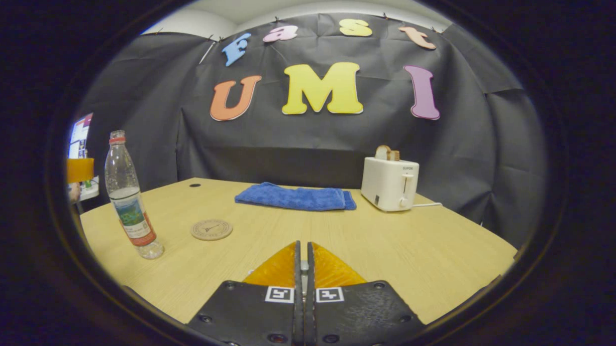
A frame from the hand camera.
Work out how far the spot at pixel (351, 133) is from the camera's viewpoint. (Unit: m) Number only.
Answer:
0.659
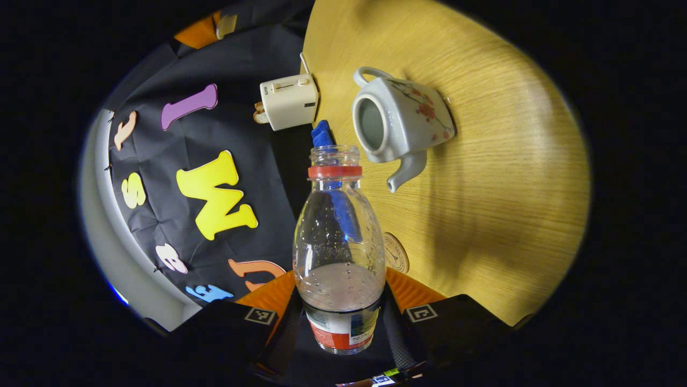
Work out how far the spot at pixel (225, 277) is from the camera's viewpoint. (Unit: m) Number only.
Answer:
0.639
